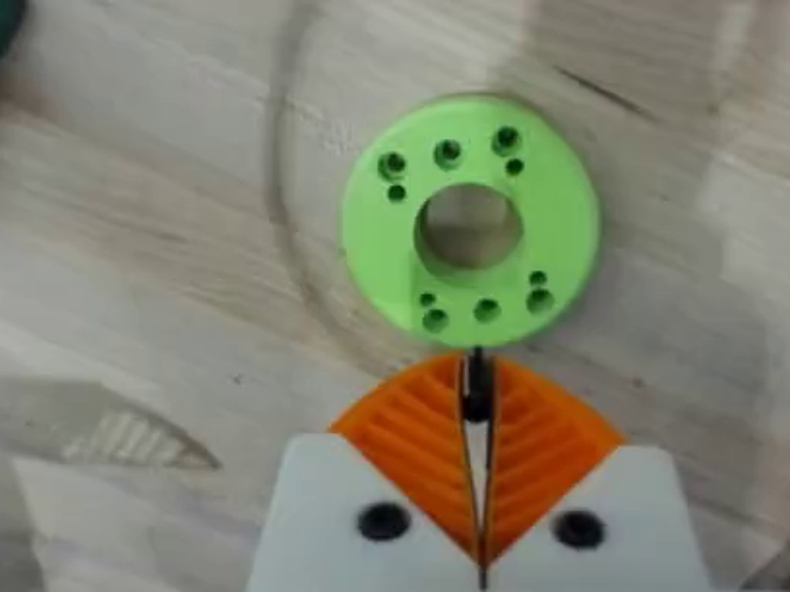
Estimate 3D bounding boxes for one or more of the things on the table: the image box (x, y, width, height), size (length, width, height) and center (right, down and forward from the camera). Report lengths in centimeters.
green ring: [343, 95, 257, 251]; [8.4, 8.4, 2.1]; [2.7, -2.5, 25.0] cm

